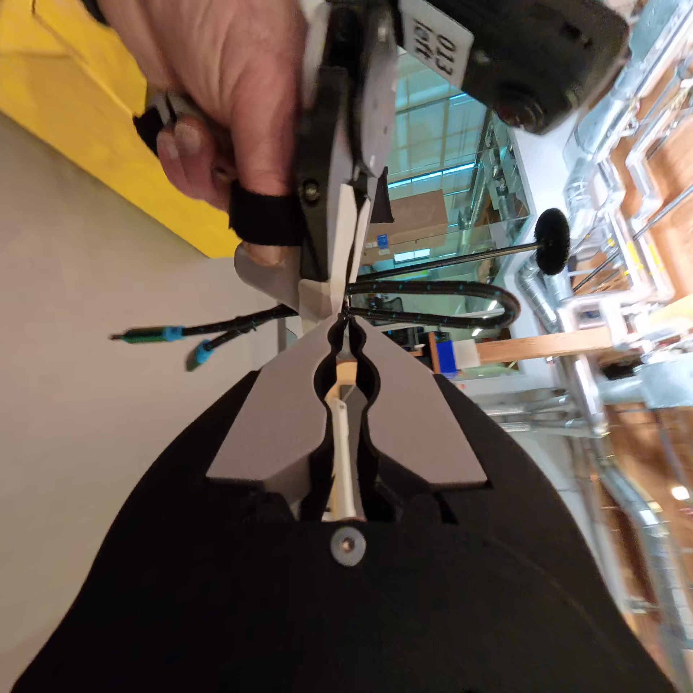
At what distance from the camera does the point at (645, 482) appear? roughly 3207mm
Which is more close to camera, the point at (158, 193) or the point at (0, 619)? the point at (0, 619)
For this photo, is the point at (150, 30) or the point at (0, 124) closer to the camera? the point at (150, 30)
